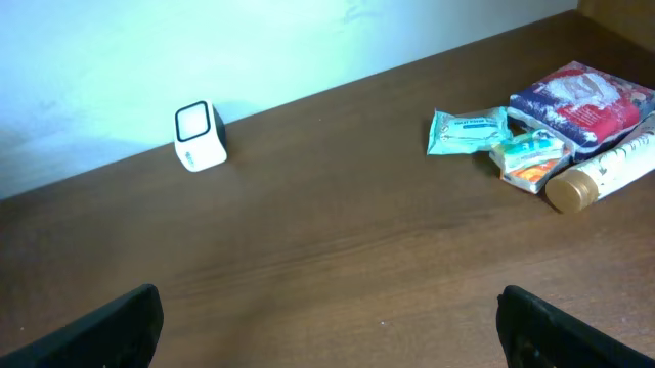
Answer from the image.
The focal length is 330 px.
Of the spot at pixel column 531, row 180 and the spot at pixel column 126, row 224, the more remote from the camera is the spot at pixel column 126, row 224.
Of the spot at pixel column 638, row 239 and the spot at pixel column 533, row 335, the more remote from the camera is the spot at pixel column 638, row 239.
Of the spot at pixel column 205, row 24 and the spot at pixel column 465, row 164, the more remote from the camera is the spot at pixel column 205, row 24.
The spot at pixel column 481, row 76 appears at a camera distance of 63.5 cm.
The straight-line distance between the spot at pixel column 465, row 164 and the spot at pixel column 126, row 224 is 62.3 cm.
